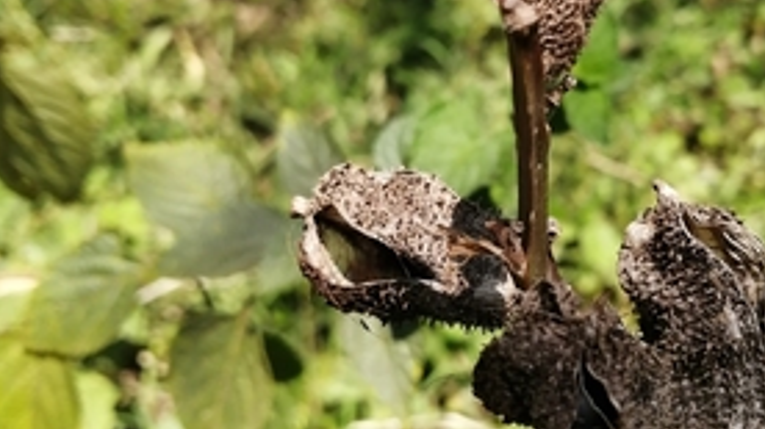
Prompt: What width must the gripper clear to close on the spiky seed capsule at (406, 247)?
Response: 14mm

Prompt: Estimate the distance from the camera to the dried seed pod at (713, 350).
Response: 183mm

